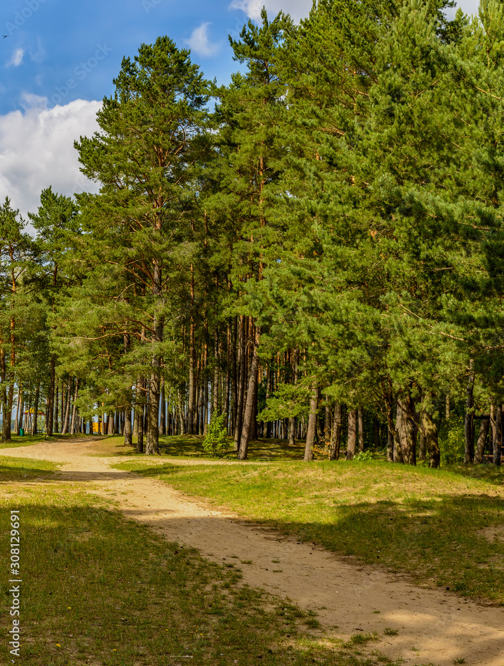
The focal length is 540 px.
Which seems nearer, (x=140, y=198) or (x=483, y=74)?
(x=483, y=74)

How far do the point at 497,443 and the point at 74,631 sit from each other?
1788 cm

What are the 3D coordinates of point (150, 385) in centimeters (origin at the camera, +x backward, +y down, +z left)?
(-2683, 263, 506)

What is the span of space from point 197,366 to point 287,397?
15809mm

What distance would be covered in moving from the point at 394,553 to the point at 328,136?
1448 centimetres

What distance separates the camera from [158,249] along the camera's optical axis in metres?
25.2

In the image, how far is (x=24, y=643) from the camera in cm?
539

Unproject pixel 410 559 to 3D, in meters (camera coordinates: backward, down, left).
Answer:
(-10.73, 4.49, -3.15)

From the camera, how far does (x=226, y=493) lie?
54.3ft

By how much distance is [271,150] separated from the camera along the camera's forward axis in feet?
83.3

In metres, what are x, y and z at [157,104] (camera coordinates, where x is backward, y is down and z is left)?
(-25.70, -10.89, 4.50)

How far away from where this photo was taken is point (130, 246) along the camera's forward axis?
28.0 m

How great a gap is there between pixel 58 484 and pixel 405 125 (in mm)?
14702

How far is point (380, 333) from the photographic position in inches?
613

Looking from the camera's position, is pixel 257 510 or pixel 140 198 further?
pixel 140 198

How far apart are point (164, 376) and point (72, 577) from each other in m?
17.7

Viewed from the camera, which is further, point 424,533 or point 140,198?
point 140,198

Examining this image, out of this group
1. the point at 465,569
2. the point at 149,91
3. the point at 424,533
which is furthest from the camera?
the point at 149,91

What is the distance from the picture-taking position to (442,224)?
1134 centimetres

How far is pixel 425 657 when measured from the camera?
6.22m

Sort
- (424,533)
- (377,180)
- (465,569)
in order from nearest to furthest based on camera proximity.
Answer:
(465,569) → (424,533) → (377,180)

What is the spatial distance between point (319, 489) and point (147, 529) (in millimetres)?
6493

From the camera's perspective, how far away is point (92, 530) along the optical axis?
394 inches
